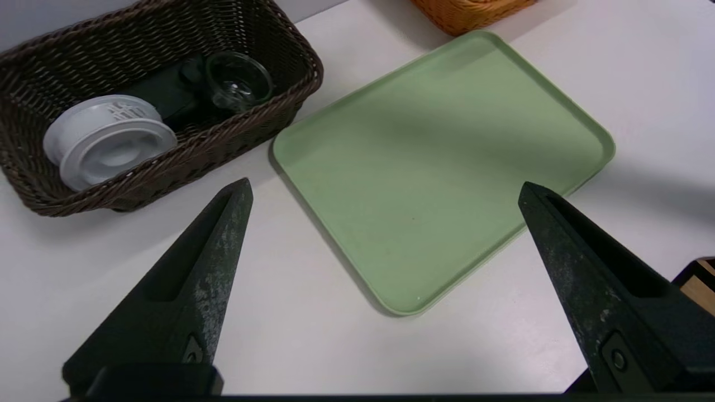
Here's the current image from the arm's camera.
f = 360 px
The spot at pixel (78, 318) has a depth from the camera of 357 millimetres.
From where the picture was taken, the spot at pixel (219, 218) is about 100 millimetres away.
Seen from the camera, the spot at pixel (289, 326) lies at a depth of 363 millimetres.
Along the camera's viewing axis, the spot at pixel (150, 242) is 394 millimetres out.
